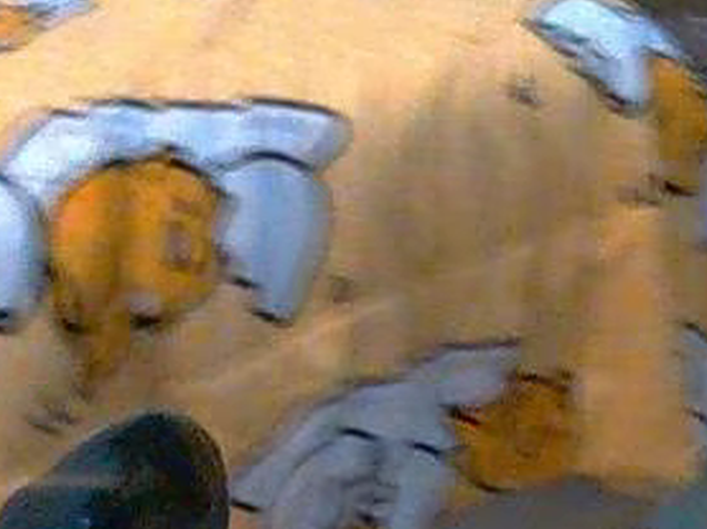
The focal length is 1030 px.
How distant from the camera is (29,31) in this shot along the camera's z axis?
784 mm

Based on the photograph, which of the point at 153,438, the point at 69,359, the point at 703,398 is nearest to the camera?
the point at 153,438

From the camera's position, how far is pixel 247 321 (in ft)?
2.266

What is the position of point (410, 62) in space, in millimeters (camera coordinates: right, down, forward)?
(42, -145, 761)

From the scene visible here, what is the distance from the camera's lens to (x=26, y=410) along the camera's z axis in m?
0.632

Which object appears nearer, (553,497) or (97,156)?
(97,156)

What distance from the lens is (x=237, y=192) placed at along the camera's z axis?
69.0 cm

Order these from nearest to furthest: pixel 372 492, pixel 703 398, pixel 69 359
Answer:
pixel 69 359
pixel 372 492
pixel 703 398

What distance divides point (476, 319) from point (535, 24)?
234 millimetres

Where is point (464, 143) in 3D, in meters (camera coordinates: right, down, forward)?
(0.080, -0.087, 0.755)

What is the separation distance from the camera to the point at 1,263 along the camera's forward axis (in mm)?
627

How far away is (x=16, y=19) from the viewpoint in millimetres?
807

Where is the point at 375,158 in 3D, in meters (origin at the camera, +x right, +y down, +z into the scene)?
(0.015, -0.072, 0.727)

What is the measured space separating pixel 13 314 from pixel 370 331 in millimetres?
240

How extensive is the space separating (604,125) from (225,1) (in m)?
0.312

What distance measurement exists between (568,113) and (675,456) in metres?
0.296

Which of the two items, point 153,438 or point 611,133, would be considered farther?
point 611,133

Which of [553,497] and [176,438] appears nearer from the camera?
[176,438]

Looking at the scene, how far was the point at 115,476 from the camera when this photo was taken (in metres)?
0.082

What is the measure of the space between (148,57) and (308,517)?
340 millimetres

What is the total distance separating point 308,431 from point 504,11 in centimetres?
36.4

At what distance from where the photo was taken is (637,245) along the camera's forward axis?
81.1 cm

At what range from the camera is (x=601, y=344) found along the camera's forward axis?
32.72 inches
